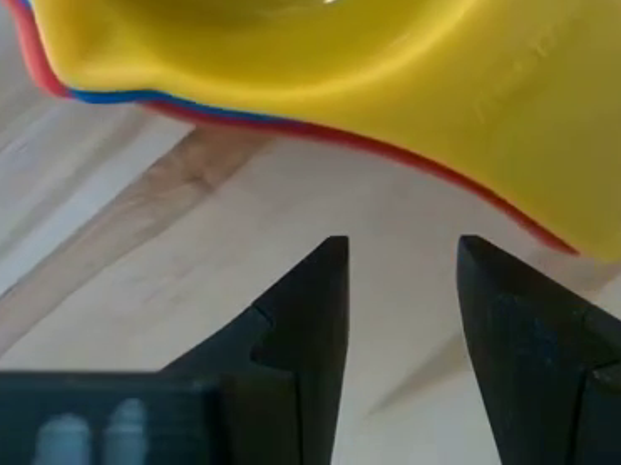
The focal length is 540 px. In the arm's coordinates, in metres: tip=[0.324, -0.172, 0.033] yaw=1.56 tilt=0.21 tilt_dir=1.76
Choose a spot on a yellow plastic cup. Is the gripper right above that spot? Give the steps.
Yellow plastic cup: pixel (425, 62)
Spot straight below the gripper: (366, 191)
Error right in the picture ≈ -0.006 m, ignoring height (the point only appears right of the landing spot because of the viewpoint)
Error up in the picture ≈ 0.043 m
Picture right, in the arm's axes = (cos(yaw), sin(yaw)) = (cos(1.56), sin(1.56)) = (0.011, 1.000)
Picture up, in the arm's axes = (-sin(yaw), cos(yaw)) = (-1.000, 0.011)
Move = error right × picture right + error up × picture up = -0.006 × (0.011, 1.000) + 0.043 × (-1.000, 0.011) = (-0.043, -0.006) m
Target = tip + move = (0.324, -0.172) + (-0.043, -0.006) = (0.281, -0.178) m
Length of the move = √((-0.043)² + (-0.006)²) = 0.043 m
Lined up (within 0.02 m)? 0.043 ≥ 0.02, so no
